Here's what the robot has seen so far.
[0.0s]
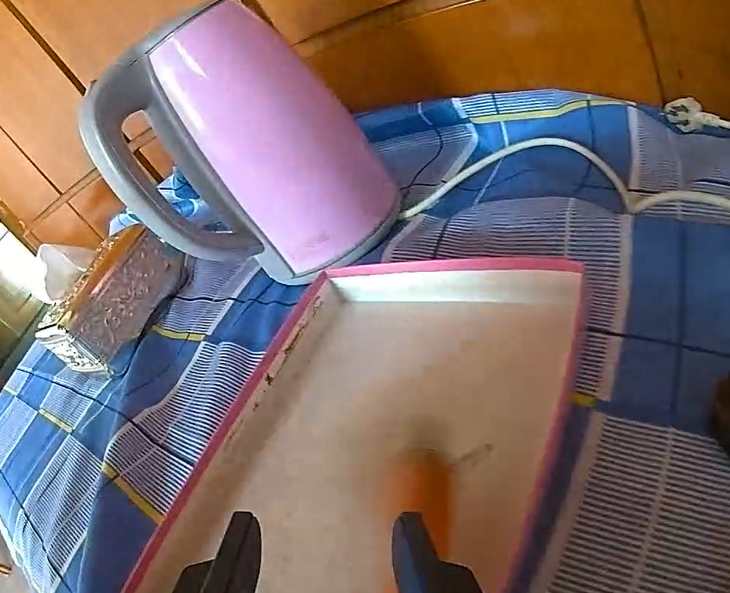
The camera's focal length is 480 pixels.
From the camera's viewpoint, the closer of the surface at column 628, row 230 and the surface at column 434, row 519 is the surface at column 434, row 519.
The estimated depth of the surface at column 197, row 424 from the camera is 334 mm.
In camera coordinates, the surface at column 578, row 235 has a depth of 280 mm.
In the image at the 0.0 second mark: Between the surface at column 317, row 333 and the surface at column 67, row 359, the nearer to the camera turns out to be the surface at column 317, row 333.
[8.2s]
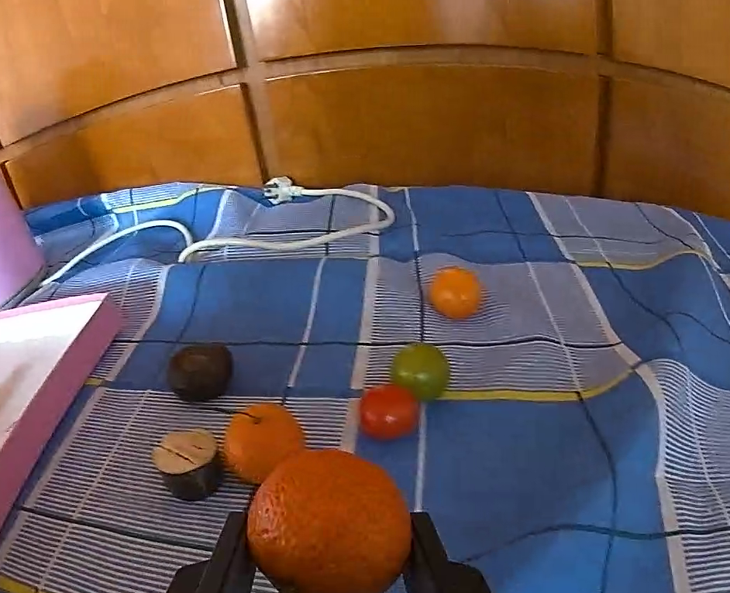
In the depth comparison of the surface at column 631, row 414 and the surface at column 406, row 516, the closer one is the surface at column 406, row 516.
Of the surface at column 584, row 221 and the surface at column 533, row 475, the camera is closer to the surface at column 533, row 475.
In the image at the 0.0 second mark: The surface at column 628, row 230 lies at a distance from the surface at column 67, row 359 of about 570 mm.
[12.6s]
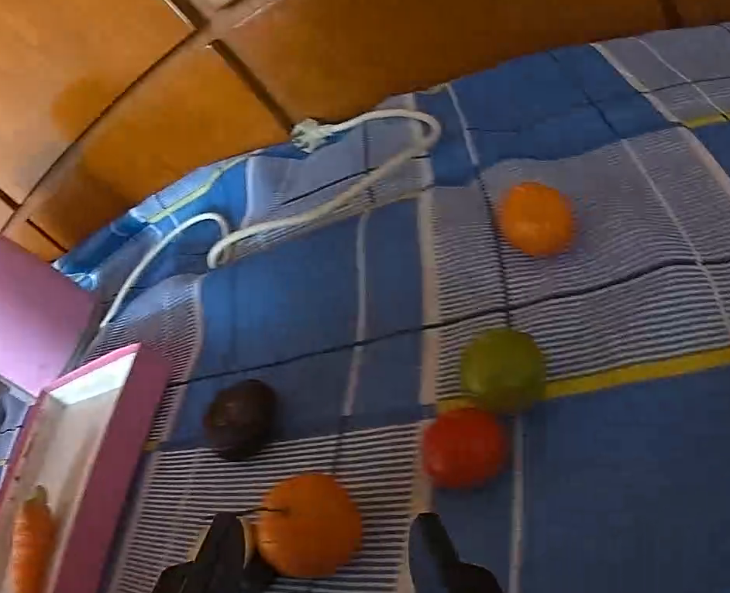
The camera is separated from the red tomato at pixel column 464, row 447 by 150 mm.
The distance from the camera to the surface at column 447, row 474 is 151 mm.
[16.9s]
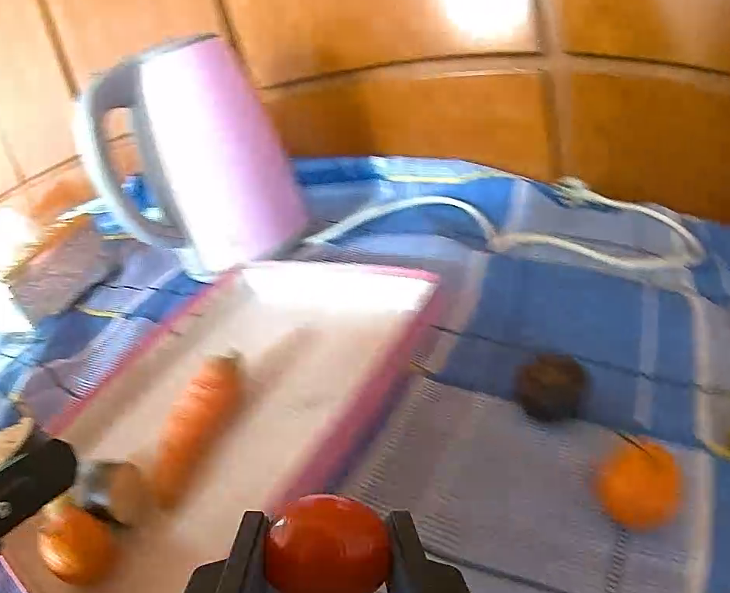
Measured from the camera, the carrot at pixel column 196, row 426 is 248 mm away.
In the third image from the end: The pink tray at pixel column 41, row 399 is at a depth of 234 mm.
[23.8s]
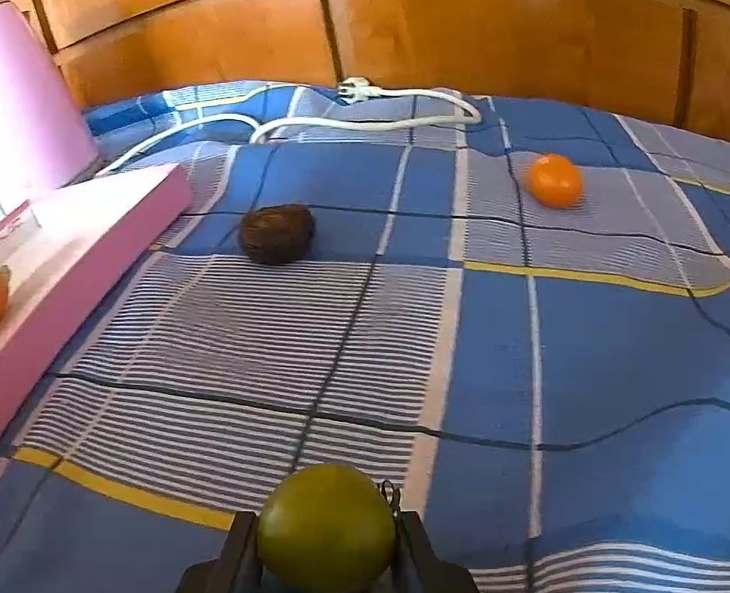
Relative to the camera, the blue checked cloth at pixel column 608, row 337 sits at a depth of 187 mm.
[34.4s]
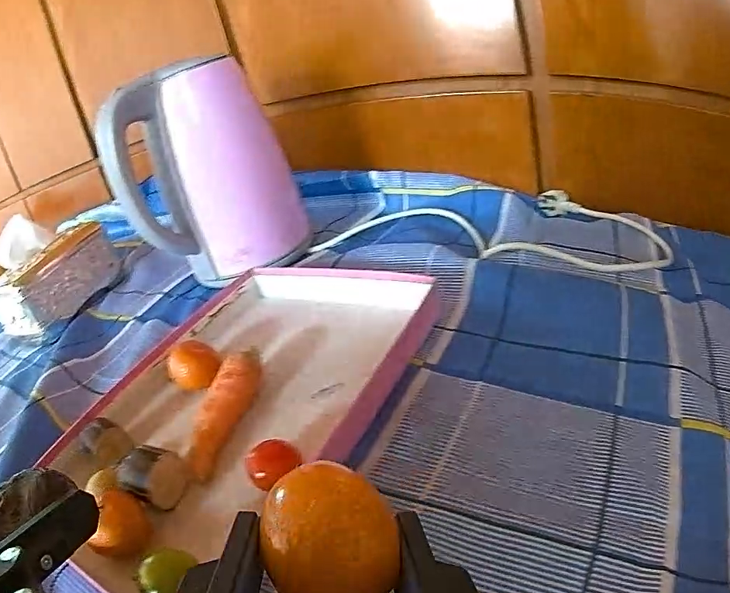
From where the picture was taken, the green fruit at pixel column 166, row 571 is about 175 mm away.
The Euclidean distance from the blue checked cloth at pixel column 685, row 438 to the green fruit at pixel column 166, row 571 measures 296 mm.
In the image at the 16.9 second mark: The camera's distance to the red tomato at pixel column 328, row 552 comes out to 92 mm.
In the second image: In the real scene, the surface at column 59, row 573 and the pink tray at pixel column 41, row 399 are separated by 113 mm, point to point.
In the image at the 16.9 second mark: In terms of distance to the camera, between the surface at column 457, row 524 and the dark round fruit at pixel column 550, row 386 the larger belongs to the dark round fruit at pixel column 550, row 386.
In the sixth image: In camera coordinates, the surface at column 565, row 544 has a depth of 188 mm.
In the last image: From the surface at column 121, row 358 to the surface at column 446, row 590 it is 420 mm.
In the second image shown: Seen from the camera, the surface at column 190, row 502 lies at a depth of 202 mm.
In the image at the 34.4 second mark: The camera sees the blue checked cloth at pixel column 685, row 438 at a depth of 232 mm.
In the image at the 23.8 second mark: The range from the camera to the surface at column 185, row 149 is 384 mm.
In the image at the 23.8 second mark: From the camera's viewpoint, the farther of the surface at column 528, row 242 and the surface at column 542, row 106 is the surface at column 542, row 106.
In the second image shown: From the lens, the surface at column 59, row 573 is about 162 mm away.
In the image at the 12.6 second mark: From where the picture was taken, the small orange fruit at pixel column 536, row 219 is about 204 mm away.
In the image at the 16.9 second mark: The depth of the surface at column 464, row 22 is 437 mm.
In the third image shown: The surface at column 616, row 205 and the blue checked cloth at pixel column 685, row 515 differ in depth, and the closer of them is the blue checked cloth at pixel column 685, row 515.
